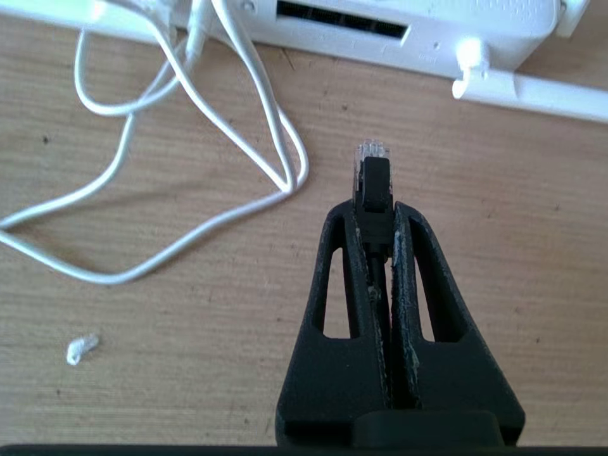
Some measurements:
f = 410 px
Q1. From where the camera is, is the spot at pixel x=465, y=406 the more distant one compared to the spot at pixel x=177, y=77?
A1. no

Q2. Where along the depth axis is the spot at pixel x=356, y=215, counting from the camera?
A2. The spot at pixel x=356, y=215 sits about 114 millimeters away.

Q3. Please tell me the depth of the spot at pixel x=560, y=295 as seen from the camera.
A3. Close to 167 millimeters.

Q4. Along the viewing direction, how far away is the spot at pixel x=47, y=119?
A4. Somewhere near 167 millimeters.

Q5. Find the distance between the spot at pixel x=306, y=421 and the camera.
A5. It's 65 millimeters away.

